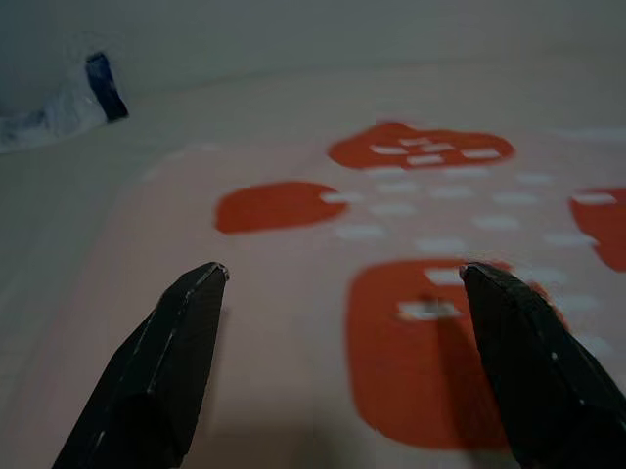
depth of the surface at <373, 342> ... 12.0 cm.
the surface at <224, 47> depth (from camera) ... 80.5 cm.
farther from camera (the surface at <208, 365> vs the surface at <223, 67>) ... The surface at <223, 67>.
